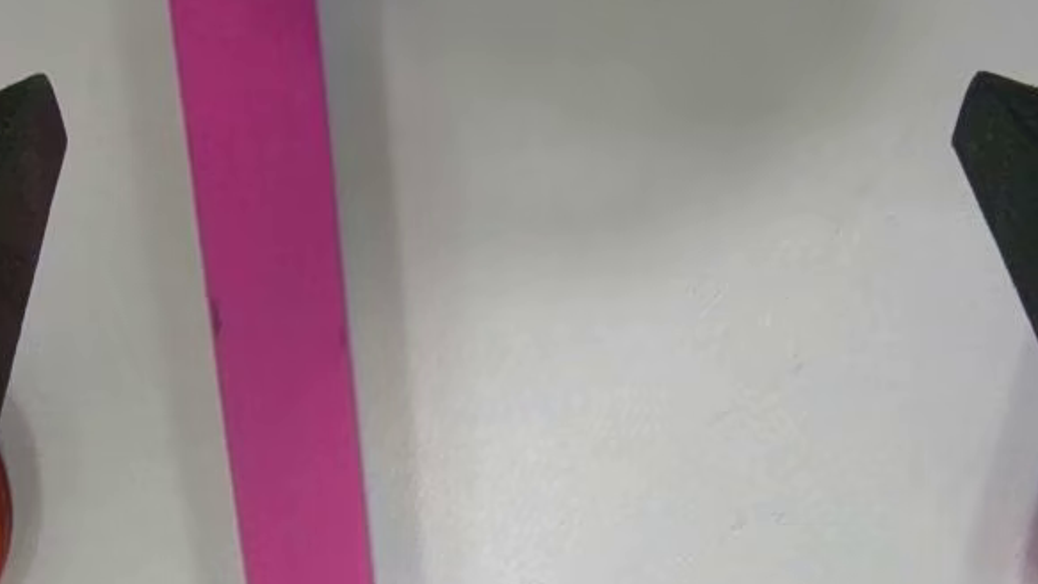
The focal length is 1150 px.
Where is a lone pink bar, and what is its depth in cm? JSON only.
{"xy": [273, 275], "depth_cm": 16.3}
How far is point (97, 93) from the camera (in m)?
0.17
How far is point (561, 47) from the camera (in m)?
0.17
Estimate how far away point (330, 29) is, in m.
0.17
